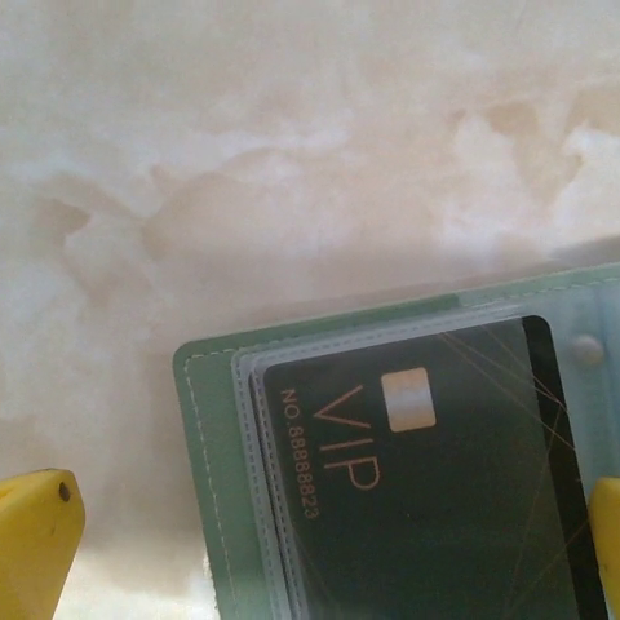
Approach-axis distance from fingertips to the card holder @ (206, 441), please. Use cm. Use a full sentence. Only counting the approach direction, the card holder @ (206, 441) is forward of the fingertip plane by 0.7 cm.
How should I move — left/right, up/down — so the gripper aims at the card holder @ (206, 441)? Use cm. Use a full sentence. Pointing the fingers straight at the card holder @ (206, 441) calls for a shift of 2.4 cm left and 0.8 cm up.
